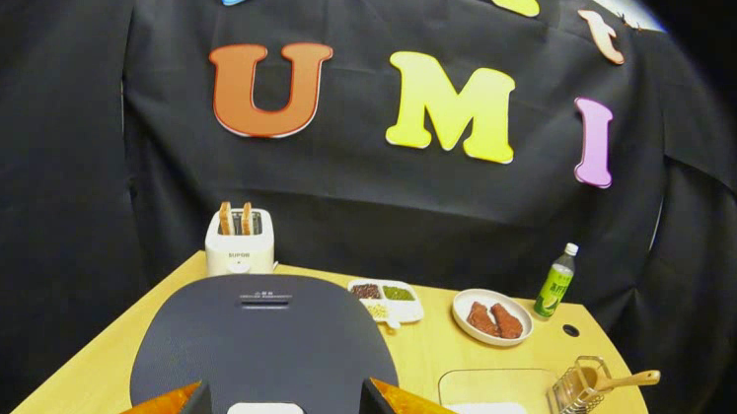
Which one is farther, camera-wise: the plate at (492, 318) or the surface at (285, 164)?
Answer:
surface at (285, 164)
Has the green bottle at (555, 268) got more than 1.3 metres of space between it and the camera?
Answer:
no
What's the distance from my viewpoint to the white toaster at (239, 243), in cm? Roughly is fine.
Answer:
48
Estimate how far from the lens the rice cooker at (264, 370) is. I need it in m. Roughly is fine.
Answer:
0.17
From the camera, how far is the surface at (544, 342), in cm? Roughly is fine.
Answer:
55
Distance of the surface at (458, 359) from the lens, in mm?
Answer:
473
